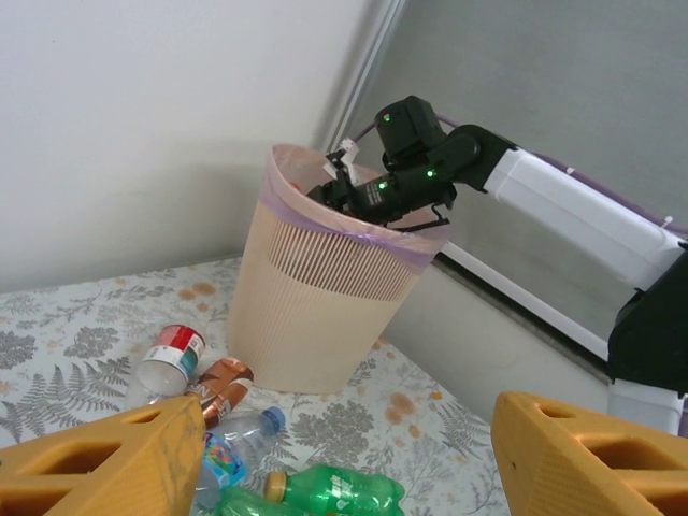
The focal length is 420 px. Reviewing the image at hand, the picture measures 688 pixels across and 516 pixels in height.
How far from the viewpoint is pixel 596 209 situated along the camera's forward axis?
1.289ft

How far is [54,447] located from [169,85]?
672 mm

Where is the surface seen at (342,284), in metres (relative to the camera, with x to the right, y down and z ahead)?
(0.004, 0.033, 0.534)

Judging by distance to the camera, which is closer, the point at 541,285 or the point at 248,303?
the point at 248,303

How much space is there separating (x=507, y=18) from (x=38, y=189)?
814 millimetres

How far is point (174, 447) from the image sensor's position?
3.17 inches

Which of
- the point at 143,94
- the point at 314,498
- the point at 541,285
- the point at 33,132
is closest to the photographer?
the point at 314,498

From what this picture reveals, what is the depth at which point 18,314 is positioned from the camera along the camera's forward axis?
0.55 metres

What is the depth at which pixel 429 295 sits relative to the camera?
0.94 meters

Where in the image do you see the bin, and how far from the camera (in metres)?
(313, 312), 0.552 metres

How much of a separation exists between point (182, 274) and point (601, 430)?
772 mm

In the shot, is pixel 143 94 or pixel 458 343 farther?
pixel 458 343

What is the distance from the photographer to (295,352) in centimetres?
58.9

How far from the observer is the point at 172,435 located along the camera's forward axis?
3.13 inches

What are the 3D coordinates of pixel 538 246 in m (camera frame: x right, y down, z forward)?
(0.368, -0.021, 0.779)

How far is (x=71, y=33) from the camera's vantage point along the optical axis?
0.51 meters

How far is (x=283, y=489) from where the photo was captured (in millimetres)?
449

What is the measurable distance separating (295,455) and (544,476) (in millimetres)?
526
